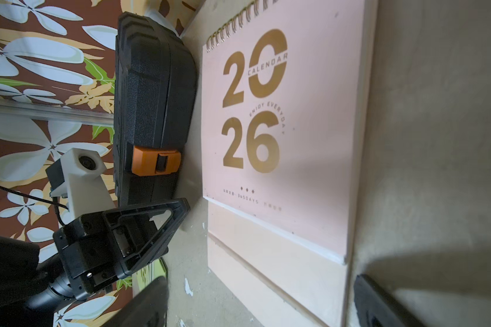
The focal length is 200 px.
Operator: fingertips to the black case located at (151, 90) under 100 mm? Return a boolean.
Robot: false
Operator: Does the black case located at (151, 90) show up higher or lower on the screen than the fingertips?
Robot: higher
